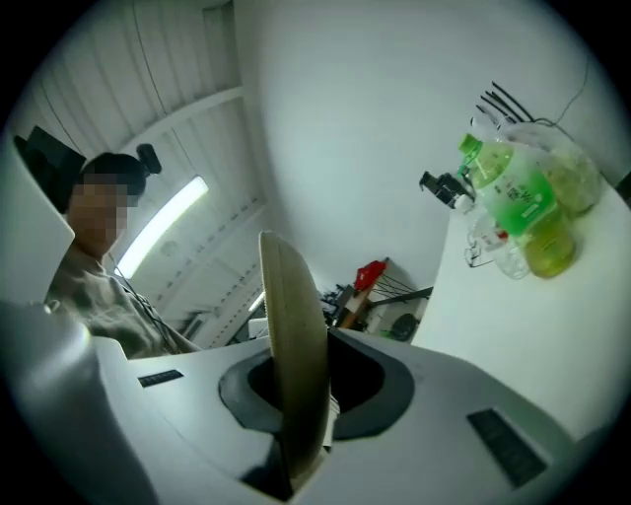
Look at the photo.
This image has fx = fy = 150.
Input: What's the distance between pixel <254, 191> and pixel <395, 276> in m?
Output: 2.44 m
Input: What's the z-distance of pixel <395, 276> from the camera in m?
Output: 1.75 m
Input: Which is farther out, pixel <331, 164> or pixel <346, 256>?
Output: pixel <346, 256>
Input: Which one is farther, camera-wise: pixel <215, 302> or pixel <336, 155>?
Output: pixel <215, 302>
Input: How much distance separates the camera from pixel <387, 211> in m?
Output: 1.15 m
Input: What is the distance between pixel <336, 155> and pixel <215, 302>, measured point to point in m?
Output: 3.80 m
